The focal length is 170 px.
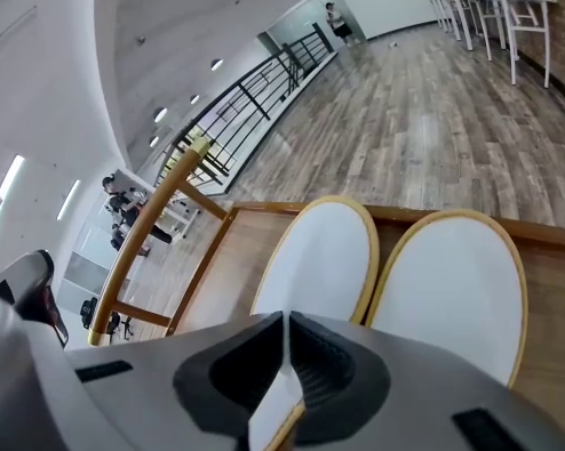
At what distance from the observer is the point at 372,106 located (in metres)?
1.393

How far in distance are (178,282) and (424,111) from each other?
3123mm

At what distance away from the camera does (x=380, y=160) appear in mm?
1019

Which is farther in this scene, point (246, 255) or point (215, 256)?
point (215, 256)

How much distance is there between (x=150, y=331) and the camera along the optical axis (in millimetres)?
1962

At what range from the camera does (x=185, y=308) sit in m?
0.263

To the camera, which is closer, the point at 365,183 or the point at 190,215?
the point at 365,183

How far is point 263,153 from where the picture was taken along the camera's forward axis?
238.8 centimetres

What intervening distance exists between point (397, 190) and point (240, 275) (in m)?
0.961

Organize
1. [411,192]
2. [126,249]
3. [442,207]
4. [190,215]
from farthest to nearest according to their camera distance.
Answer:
[190,215], [411,192], [442,207], [126,249]

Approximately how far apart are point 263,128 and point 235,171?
43.00 inches

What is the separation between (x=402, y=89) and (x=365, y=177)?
4.139 ft

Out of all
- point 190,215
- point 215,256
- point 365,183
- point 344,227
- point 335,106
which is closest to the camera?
point 344,227

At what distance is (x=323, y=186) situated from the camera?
1.234m

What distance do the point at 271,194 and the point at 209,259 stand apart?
1375mm

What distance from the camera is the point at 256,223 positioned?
267 mm

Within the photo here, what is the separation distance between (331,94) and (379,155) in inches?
74.17

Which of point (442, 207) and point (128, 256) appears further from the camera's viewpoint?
point (442, 207)

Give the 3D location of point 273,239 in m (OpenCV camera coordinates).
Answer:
(-0.011, 0.018, 0.224)

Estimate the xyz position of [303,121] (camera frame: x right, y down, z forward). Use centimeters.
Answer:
(28.4, -143.1, 216.7)

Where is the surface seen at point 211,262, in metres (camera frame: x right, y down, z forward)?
(-0.126, 0.064, 0.289)

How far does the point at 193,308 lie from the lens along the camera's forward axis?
0.830 feet

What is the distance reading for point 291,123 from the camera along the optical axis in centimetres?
242.2
